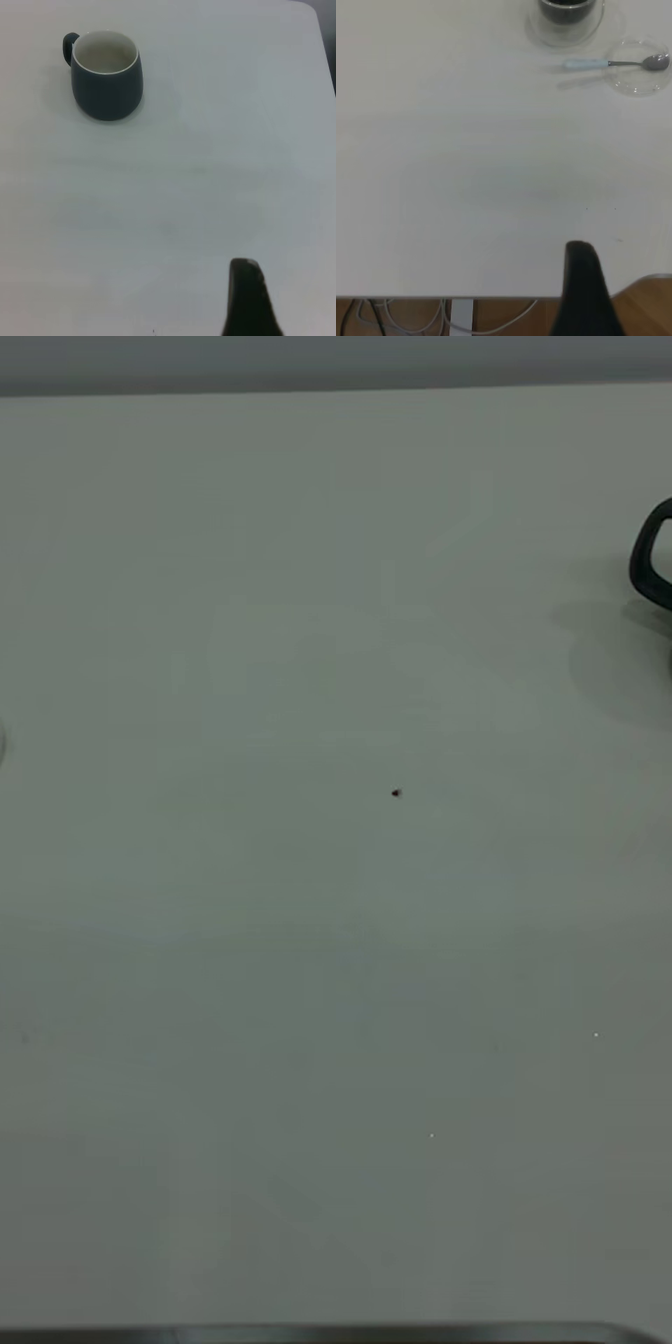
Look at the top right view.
How far apart are the coffee cup at [566, 15] and the table at [421, 175] in real space, point to point? Answer in a sentence.
Answer:
The 3D distance between the coffee cup at [566, 15] and the table at [421, 175] comes to 26.6cm.
Guess how far the coffee cup at [566, 15] is from the lens. Answer in a sentence.
Answer:
The distance between the lens and the coffee cup at [566, 15] is 53.7cm.
Let me know the depth of the cup lid at [639, 70]. Tell me briefly.
Answer:
The depth of the cup lid at [639, 70] is 55.8cm.
What's the depth of the table at [421, 175] in this frame? Tell me briefly.
Answer:
The depth at the table at [421, 175] is 51.1cm.
The cup lid at [639, 70] from the point at [607, 117], distance? Answer in a sentence.
Answer:
distance from the cup lid at [639, 70] to the point at [607, 117] is roughly 8.4cm
From the camera, how far is the point at [638, 124]? Answer in a sentence.
Answer:
The distance between the lens and the point at [638, 124] is 52.4cm.
From where this photo was taken, how far away is the point at [490, 140]? Tell me briefly.
Answer:
The point at [490, 140] lies at roughly 52.7cm from the camera.
